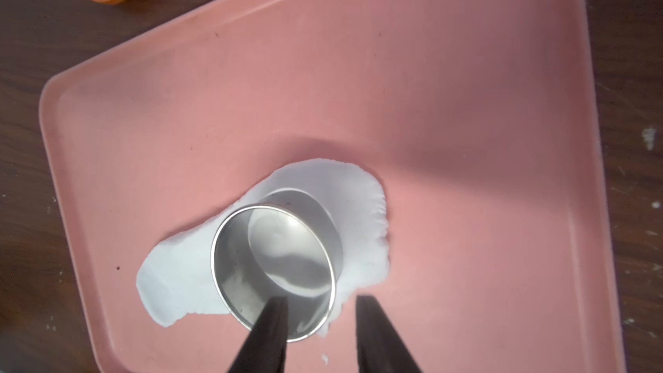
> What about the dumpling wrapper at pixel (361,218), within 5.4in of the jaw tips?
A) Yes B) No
A
